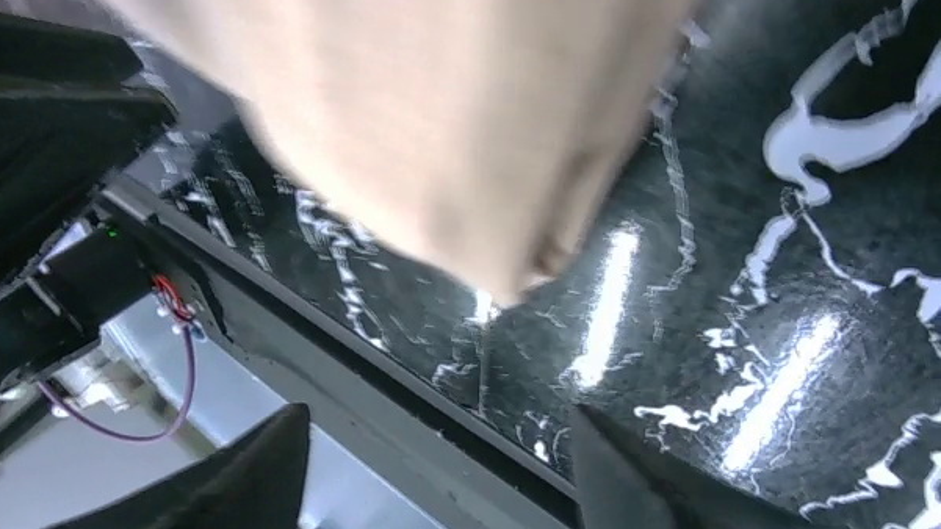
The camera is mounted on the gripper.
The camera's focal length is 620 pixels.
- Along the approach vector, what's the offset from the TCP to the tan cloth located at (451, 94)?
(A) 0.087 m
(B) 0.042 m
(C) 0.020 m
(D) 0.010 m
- B
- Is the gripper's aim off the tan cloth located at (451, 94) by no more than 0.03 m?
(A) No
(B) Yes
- A
